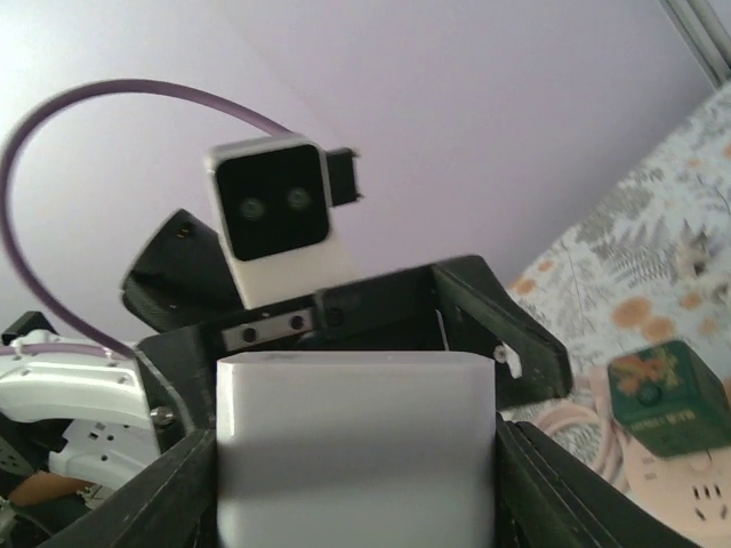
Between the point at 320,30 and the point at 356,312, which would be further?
the point at 320,30

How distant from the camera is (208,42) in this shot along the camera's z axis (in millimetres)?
607

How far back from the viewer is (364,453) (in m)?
0.08

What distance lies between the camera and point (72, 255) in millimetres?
675

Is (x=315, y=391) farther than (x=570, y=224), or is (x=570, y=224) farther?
(x=570, y=224)

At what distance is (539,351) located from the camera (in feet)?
0.47

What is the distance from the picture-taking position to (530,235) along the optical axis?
74.4 cm

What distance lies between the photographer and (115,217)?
665 millimetres

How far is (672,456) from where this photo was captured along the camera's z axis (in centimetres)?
34.7

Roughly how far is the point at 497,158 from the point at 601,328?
0.29 m

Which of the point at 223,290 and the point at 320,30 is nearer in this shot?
the point at 223,290

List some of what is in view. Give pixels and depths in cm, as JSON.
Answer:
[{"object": "green cube", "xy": [666, 400], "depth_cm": 32.0}]

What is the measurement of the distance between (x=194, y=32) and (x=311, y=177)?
0.53 meters

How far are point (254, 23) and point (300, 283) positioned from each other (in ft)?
1.73

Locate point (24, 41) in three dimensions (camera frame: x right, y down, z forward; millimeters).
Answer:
(-413, -281, 581)

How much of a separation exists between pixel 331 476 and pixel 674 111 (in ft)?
2.70

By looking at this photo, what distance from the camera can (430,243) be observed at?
72.8 centimetres

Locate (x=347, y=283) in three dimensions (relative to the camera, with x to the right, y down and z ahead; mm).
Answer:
(-7, 4, 193)
